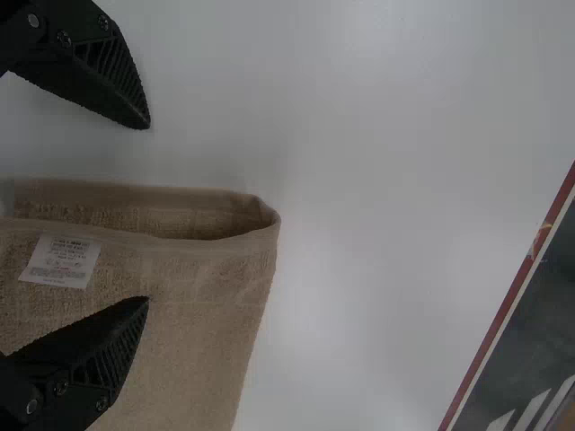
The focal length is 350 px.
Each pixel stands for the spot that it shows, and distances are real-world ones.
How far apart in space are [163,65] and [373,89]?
0.467 ft

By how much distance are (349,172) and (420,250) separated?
0.143m

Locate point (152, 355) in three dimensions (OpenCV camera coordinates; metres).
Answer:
(-0.100, 0.106, 0.260)

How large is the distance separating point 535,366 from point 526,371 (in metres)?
0.158

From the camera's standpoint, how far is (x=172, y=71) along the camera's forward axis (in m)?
0.185

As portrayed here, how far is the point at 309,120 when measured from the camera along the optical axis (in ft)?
0.769

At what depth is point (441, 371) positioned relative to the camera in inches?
20.04

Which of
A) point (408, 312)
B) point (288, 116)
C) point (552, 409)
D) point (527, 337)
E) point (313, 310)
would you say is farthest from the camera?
point (552, 409)

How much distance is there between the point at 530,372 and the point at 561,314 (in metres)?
0.777

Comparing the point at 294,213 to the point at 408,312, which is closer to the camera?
the point at 294,213

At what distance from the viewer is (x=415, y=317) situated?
0.410 metres

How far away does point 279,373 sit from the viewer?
33.1 centimetres

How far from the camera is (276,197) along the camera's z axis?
0.248 m

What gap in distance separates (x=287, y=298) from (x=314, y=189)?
0.321 ft

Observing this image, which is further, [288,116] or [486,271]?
[486,271]

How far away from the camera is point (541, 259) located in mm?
2687

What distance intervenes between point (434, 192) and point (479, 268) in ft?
0.561

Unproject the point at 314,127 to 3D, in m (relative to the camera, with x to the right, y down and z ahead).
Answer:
(0.018, -0.057, 0.238)

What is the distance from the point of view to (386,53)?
241 mm

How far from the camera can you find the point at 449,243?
379mm

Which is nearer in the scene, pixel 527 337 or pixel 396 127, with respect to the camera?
pixel 396 127

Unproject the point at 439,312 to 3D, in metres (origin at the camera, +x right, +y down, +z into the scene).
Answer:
(0.189, 0.124, 0.433)

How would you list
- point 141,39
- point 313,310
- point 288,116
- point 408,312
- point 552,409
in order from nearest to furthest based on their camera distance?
1. point 141,39
2. point 288,116
3. point 313,310
4. point 408,312
5. point 552,409
